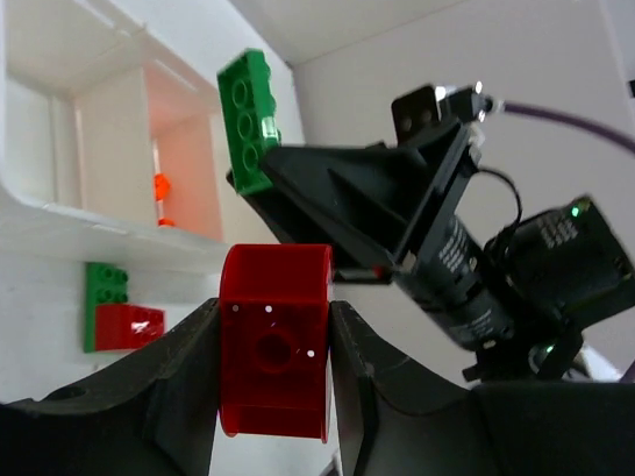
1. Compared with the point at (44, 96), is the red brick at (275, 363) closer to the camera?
Yes
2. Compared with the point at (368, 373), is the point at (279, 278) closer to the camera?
No
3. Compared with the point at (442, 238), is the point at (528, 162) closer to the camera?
No
